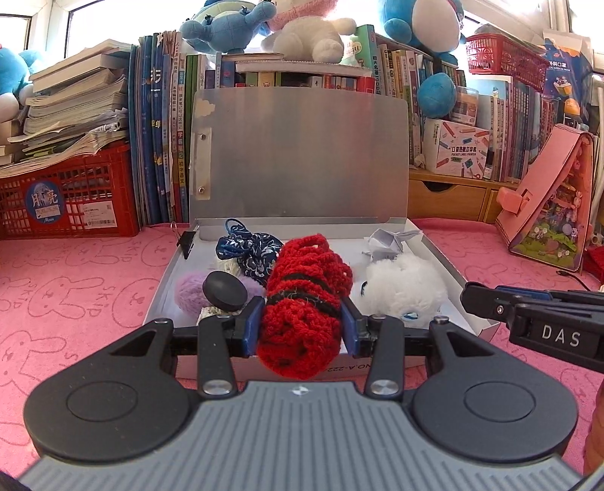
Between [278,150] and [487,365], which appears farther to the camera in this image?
[278,150]

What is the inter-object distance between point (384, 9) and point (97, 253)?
0.612m

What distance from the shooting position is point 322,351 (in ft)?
0.390

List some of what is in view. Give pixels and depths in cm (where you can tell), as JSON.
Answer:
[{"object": "pink bunny-print cloth", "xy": [76, 286], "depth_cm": 24.9}, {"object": "shallow white box", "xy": [458, 314]}, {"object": "black binder clip", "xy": [187, 241], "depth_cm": 29.8}]

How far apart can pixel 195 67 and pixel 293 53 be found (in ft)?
0.497

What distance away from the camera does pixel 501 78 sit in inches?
15.85

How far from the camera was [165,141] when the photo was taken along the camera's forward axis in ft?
1.136

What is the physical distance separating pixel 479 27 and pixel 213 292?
0.705 metres

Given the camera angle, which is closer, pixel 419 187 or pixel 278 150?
pixel 278 150

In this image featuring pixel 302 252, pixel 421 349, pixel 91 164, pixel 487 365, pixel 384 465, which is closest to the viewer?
pixel 384 465

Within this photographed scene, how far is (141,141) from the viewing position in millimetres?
335

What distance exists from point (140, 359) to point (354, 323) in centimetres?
8.1

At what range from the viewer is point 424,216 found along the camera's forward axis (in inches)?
17.84

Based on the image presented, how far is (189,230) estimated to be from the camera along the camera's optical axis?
31.7 centimetres

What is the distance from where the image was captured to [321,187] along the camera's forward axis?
1.277ft

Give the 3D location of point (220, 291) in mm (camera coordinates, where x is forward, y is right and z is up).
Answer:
(186, -56, -37)

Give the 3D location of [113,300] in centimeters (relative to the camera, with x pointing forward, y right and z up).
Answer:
(24.2, -19.8, -6.5)

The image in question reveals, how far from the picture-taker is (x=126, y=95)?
0.987ft
